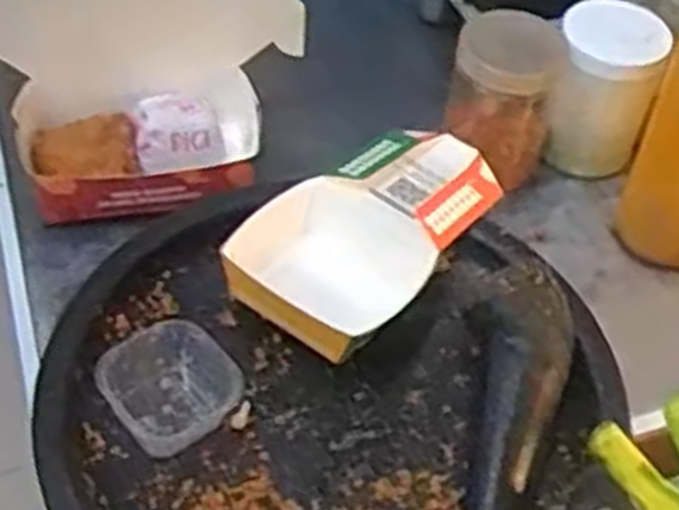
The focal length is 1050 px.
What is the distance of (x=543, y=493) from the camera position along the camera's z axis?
2.145 feet

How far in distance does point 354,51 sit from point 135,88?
0.257 meters

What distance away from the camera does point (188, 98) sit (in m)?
0.833

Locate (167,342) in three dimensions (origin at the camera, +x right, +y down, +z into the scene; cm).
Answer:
(-10.9, 5.5, 66.7)

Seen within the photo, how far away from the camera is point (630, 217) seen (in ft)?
2.753

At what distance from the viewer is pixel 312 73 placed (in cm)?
95.9

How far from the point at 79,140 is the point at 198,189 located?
11.3cm

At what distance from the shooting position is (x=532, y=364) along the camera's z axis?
671mm

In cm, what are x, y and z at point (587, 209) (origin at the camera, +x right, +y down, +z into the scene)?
(21.2, -3.9, 89.4)

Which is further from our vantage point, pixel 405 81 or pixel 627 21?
pixel 405 81

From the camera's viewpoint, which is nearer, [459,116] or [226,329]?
[226,329]

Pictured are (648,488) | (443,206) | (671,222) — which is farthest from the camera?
(671,222)

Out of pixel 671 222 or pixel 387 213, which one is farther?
pixel 671 222

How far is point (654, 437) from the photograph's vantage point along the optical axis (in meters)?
0.759

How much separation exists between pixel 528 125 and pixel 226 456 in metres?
0.393

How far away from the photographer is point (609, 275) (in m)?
0.858

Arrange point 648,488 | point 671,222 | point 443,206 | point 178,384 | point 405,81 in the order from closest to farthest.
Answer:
point 648,488, point 178,384, point 443,206, point 671,222, point 405,81

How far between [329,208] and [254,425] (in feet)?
0.514

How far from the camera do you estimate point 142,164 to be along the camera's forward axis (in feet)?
2.680

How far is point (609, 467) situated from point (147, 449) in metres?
0.273

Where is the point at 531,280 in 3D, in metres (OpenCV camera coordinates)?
(0.125, 0.017, 0.682)

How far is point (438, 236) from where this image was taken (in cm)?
73.4

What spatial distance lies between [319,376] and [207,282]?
10.0 centimetres
